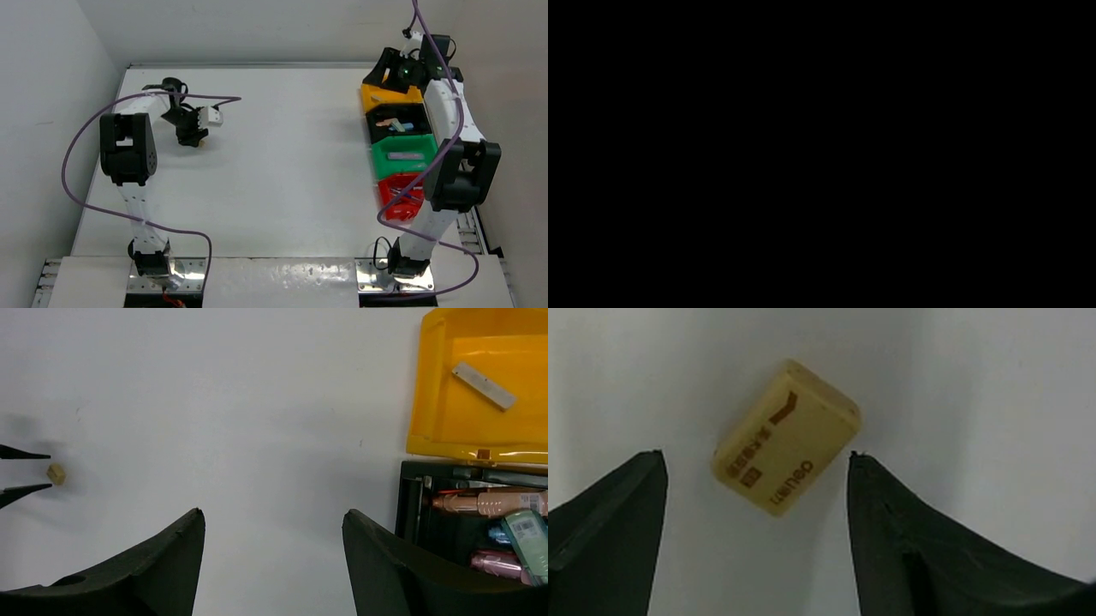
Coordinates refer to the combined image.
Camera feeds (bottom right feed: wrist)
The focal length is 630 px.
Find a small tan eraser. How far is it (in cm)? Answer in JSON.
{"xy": [785, 438], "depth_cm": 14.5}
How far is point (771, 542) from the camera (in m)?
0.172
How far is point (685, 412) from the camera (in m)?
0.157
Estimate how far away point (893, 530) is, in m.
0.097
